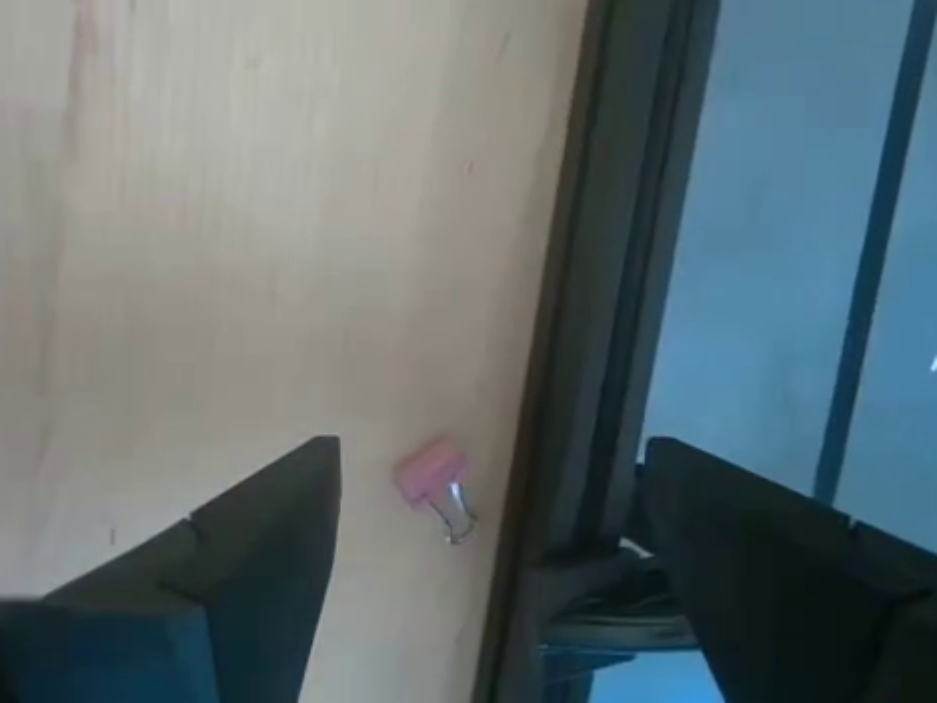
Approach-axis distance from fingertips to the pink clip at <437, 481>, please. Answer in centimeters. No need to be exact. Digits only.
3
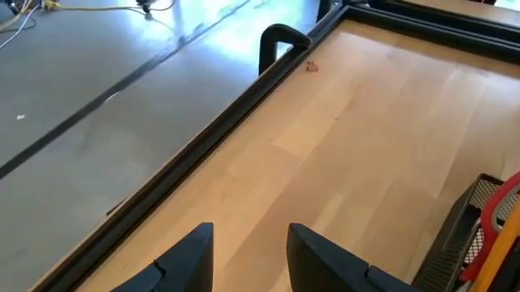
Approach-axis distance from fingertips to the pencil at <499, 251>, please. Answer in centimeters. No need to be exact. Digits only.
7
